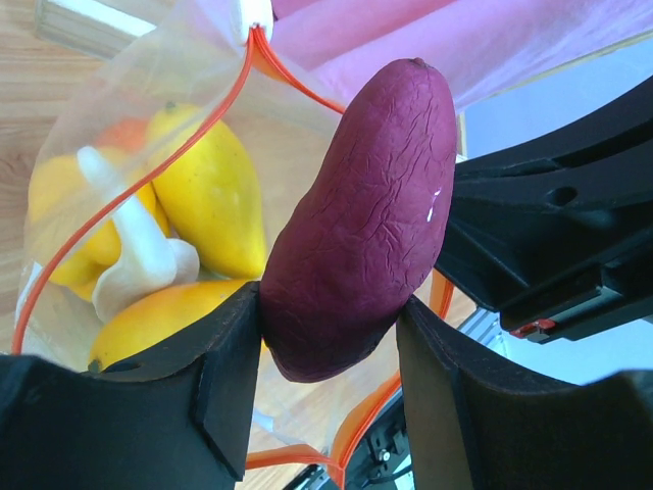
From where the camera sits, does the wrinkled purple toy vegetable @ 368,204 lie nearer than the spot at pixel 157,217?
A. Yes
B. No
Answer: A
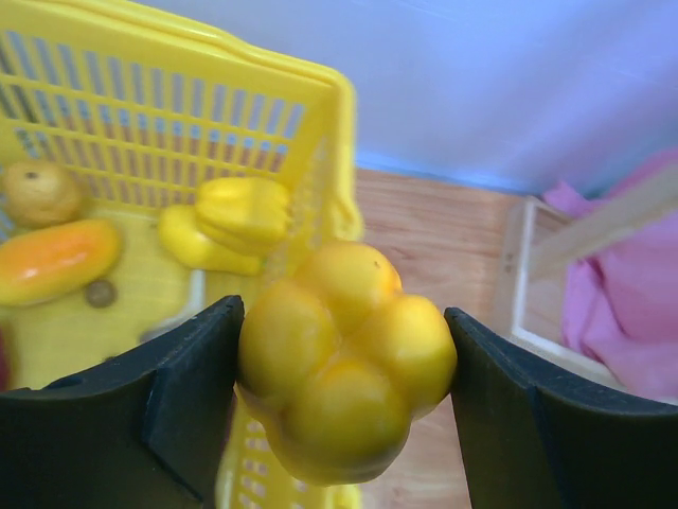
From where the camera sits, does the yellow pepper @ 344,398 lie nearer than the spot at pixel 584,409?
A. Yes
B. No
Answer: B
